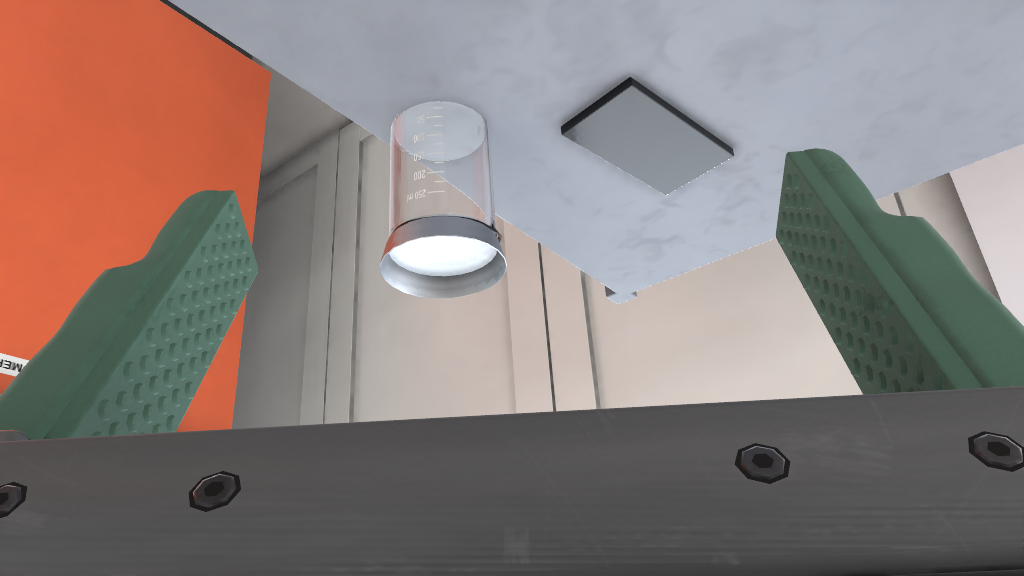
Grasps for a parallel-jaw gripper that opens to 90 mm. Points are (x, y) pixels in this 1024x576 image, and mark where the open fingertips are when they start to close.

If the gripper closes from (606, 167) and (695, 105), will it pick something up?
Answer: Yes

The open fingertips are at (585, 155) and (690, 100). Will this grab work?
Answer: Yes

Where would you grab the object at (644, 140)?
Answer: [[604, 167], [698, 106]]

